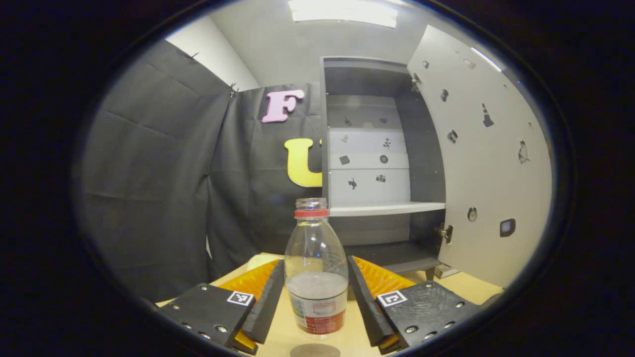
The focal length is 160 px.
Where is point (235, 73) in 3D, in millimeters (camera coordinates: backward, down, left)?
(-1509, -1705, 1137)

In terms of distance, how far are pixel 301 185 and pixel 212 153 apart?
679 millimetres

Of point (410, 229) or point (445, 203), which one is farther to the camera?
point (410, 229)

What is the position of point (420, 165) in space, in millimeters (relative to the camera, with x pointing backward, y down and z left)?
(-536, -65, -416)

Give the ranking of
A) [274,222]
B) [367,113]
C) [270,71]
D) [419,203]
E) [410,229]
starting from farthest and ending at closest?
1. [270,71]
2. [274,222]
3. [367,113]
4. [410,229]
5. [419,203]

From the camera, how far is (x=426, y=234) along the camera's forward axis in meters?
0.468

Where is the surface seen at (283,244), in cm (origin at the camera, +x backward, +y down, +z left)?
(-82.6, 41.7, 19.1)

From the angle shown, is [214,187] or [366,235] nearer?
[366,235]

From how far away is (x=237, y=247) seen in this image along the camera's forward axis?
846 mm

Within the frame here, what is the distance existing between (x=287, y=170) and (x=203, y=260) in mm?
866

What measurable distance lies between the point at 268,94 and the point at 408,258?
1417mm

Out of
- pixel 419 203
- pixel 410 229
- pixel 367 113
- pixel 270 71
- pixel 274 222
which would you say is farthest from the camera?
pixel 270 71

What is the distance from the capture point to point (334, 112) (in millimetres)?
740

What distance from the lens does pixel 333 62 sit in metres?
0.475

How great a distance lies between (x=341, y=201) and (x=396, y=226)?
28.7 centimetres

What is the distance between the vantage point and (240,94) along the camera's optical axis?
42.01 inches

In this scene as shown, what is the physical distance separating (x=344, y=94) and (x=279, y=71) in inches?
84.68

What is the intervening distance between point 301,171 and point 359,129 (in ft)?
1.302

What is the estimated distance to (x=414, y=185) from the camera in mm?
593

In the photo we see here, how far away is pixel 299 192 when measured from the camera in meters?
0.852

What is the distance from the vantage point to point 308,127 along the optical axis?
94.0 cm

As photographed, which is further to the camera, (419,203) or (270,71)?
(270,71)

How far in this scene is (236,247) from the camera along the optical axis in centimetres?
84.5
